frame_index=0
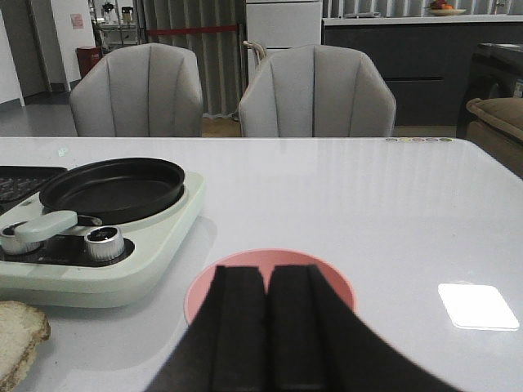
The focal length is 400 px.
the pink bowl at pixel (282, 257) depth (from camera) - 0.379 meters
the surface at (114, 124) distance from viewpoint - 1.544 meters
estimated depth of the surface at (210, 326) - 0.086 meters
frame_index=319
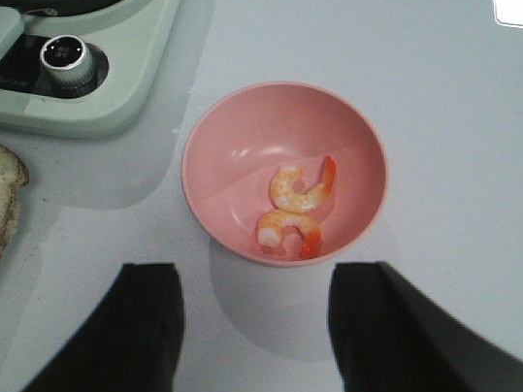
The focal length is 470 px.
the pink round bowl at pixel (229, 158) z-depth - 0.350 meters
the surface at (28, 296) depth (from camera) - 0.334 meters
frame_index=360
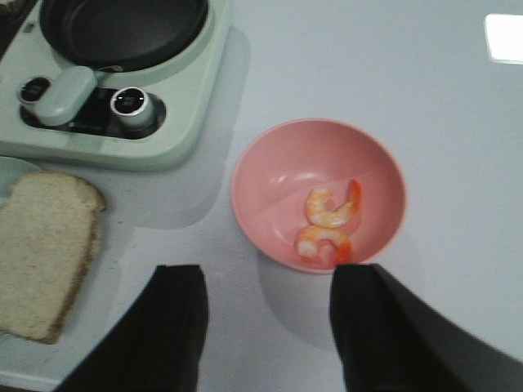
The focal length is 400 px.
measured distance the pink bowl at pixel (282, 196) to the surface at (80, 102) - 0.183 meters
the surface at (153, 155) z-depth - 0.340 meters
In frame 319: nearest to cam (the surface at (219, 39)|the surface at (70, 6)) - the surface at (70, 6)
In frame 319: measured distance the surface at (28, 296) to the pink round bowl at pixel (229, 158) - 0.170 meters
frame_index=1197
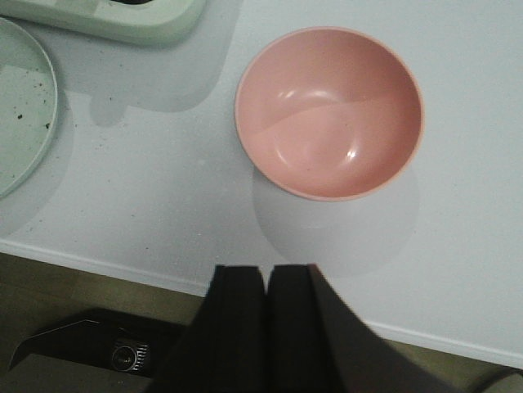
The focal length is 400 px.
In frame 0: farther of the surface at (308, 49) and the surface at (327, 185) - the surface at (308, 49)
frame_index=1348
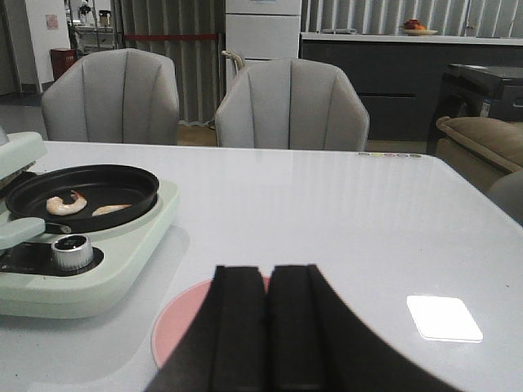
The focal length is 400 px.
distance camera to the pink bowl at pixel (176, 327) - 0.325 meters
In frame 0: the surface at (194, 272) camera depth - 0.449 meters
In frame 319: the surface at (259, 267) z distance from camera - 0.341 meters
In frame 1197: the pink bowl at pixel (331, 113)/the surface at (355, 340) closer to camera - the surface at (355, 340)
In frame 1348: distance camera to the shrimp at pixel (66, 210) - 0.470 meters
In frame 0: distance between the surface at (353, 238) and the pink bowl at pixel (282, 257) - 0.163 meters
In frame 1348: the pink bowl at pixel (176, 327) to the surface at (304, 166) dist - 0.544 meters
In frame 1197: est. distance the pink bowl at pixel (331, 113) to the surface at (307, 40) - 0.062 meters
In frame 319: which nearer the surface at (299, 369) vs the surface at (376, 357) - the surface at (376, 357)
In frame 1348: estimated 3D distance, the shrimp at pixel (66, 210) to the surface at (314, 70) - 1.089 meters
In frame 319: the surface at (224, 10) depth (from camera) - 0.444 meters
